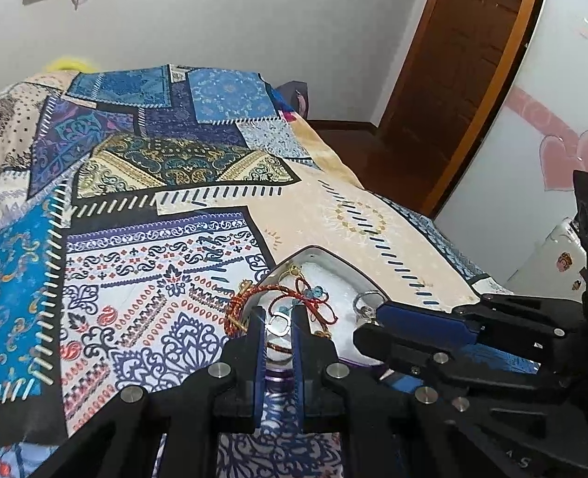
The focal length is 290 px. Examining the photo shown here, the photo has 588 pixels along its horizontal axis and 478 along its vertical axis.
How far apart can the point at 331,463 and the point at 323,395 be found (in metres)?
0.102

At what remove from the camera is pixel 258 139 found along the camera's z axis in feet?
1.886

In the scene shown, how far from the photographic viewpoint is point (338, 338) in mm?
172

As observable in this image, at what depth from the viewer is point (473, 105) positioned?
1348 millimetres

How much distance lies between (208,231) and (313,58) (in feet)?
5.389

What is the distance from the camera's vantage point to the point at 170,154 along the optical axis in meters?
0.283

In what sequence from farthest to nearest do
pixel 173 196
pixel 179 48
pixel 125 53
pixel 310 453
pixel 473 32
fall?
pixel 473 32 > pixel 179 48 > pixel 125 53 > pixel 173 196 > pixel 310 453

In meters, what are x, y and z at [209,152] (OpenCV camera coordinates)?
(-0.097, -0.100, 0.312)

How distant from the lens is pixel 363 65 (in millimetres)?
1687

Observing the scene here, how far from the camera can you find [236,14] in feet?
3.467

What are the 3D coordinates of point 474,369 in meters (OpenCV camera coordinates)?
(0.073, 0.052, 0.090)

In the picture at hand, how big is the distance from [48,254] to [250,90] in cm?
61.1

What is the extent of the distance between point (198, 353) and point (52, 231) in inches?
6.54

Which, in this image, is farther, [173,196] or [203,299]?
[173,196]

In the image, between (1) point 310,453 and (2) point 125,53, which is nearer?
(1) point 310,453

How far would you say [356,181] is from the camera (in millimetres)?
588

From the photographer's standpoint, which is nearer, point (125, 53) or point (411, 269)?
point (411, 269)

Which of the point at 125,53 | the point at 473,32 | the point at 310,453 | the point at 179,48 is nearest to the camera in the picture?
the point at 310,453

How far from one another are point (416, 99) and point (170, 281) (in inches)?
81.02

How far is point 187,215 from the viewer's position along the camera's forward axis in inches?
9.61

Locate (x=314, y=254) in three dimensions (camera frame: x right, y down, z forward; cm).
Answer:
(1.5, 1.1, 20.9)

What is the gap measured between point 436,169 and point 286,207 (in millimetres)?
1773

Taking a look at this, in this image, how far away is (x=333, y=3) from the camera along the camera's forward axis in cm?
122.1
